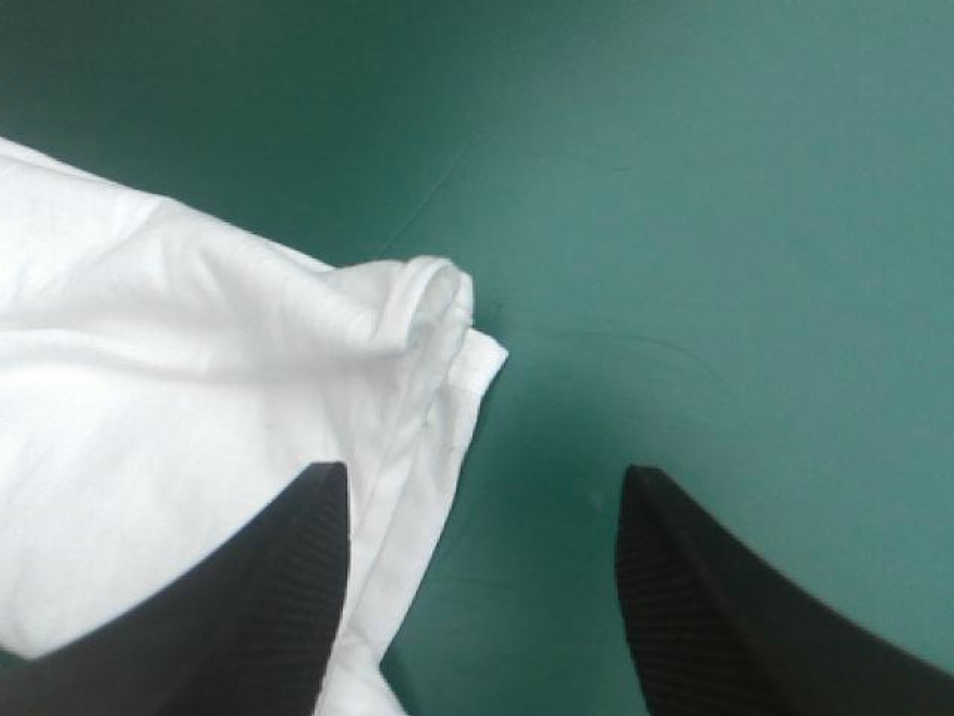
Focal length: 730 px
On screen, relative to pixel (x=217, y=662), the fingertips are higher.
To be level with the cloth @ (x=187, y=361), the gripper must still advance 12 centimetres.
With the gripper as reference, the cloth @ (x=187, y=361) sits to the left.
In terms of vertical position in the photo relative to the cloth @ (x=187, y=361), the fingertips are further down.
